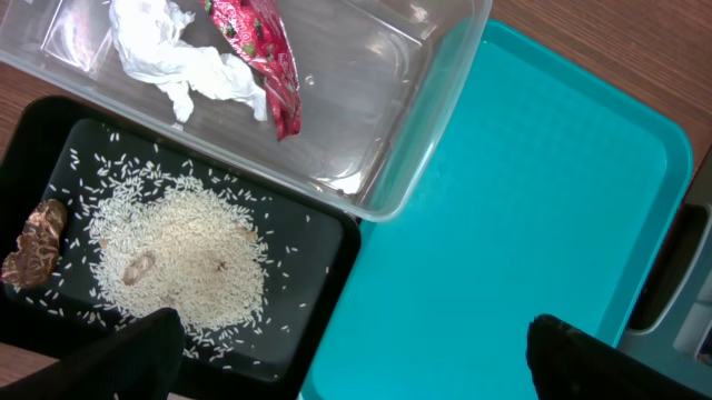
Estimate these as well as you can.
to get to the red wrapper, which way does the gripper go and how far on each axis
8.8 centimetres left, 7.7 centimetres up and 24.5 centimetres forward
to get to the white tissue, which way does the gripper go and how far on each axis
13.6 centimetres left, 4.3 centimetres up and 22.3 centimetres forward
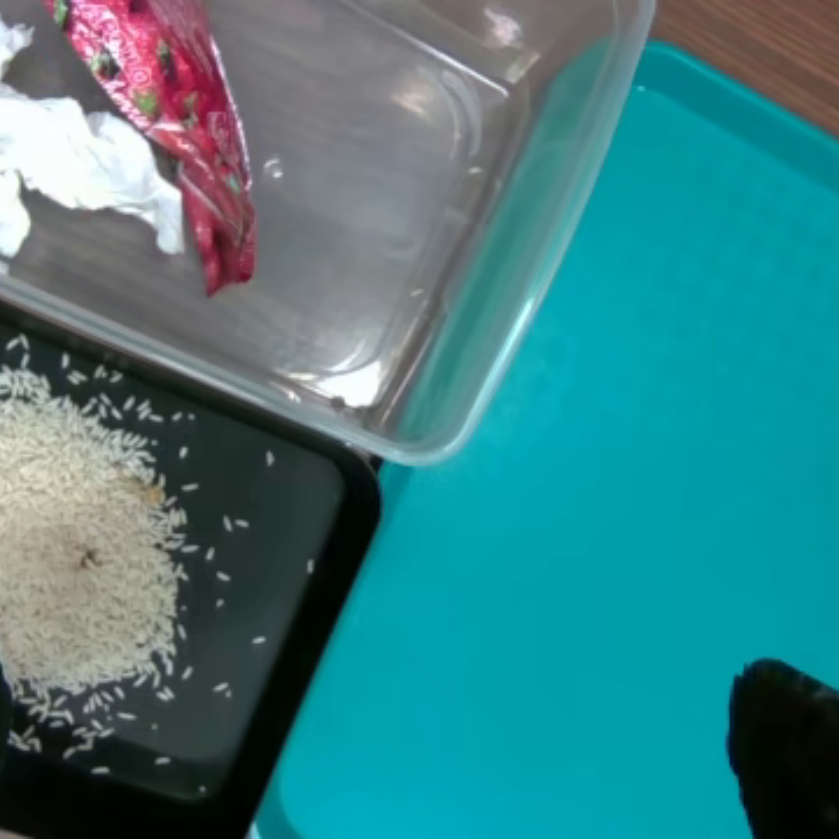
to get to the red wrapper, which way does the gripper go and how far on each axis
8.8 centimetres left, 7.7 centimetres up and 24.5 centimetres forward
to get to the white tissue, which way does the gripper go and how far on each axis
13.6 centimetres left, 4.3 centimetres up and 22.3 centimetres forward
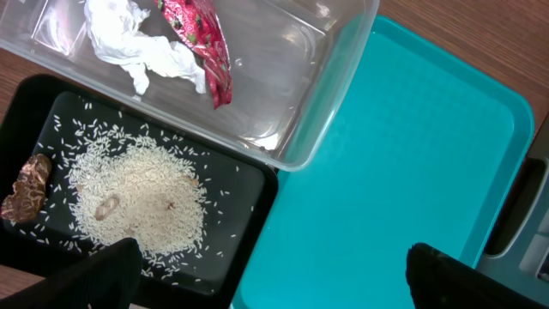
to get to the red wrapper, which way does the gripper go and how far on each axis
8.7 centimetres left, 7.7 centimetres up and 24.5 centimetres forward
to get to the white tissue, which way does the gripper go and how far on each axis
13.6 centimetres left, 4.3 centimetres up and 22.3 centimetres forward
